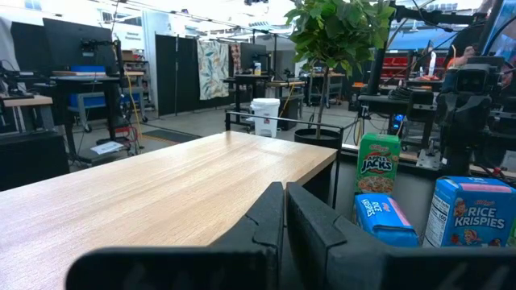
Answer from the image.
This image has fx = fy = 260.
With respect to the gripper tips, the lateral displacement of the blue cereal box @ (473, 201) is 23.8 cm to the right.
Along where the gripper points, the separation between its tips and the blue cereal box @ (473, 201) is 16.6 cm.
